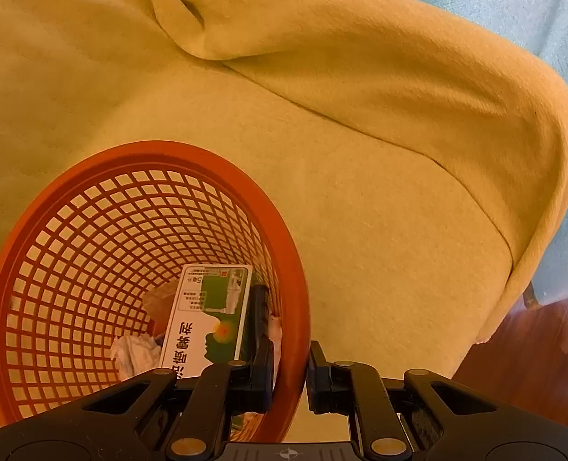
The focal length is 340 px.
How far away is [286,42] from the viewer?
333 millimetres

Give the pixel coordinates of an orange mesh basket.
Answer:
[143, 155]

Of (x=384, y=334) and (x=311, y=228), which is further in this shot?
(x=311, y=228)

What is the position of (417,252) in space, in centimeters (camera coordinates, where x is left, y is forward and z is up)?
(-13.4, 32.1, -2.1)

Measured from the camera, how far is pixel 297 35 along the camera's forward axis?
0.314m

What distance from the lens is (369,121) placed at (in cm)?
35.8

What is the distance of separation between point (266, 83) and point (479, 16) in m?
0.282

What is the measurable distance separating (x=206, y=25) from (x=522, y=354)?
0.871 meters

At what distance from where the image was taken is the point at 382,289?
31.3cm

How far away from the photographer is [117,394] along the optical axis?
69mm

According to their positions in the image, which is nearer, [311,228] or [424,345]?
[424,345]

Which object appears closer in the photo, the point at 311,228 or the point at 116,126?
the point at 311,228

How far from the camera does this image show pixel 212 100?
0.437 m

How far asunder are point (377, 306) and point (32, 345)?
289 millimetres

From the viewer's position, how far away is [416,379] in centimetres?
7.7

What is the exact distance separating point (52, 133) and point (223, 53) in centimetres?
25.8

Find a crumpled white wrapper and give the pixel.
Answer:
[134,353]

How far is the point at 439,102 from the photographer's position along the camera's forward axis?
28.2 cm

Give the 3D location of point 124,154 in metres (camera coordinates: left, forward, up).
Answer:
(0.078, 0.149, 0.039)
